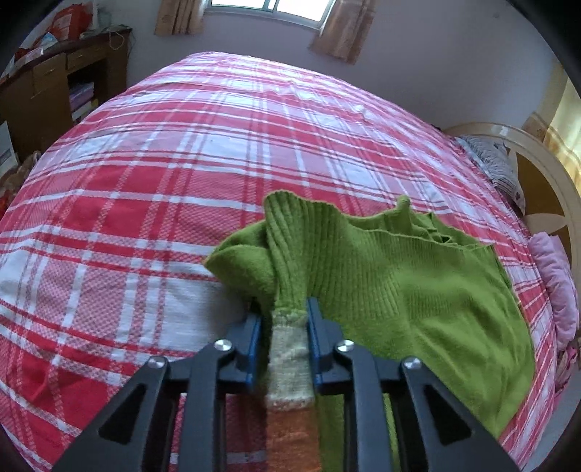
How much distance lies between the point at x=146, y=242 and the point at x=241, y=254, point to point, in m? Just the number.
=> 0.067
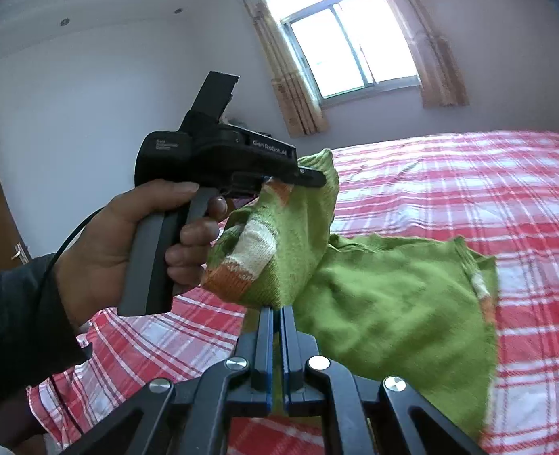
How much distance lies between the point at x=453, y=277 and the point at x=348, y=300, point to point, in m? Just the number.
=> 0.131
